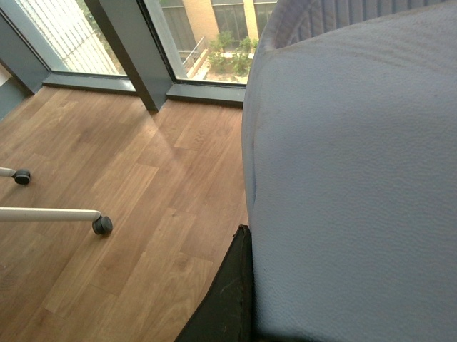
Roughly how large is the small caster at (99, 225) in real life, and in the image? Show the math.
True size ≈ 5.7 cm
Opposite edges: (92, 225), (112, 225)
Size in pixels = 112 - 92 = 20 px
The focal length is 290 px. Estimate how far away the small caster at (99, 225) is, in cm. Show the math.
Depth = focal length · true size / size in pixels = 290 · 5.7 / 20 = 82.7 cm
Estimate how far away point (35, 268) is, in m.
0.85
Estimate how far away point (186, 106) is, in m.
1.17
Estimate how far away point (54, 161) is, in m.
1.14
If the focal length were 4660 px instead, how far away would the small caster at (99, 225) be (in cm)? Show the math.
Depth = focal length · true size / size in pixels = 4660 · 5.7 / 20 = 1328.1 cm
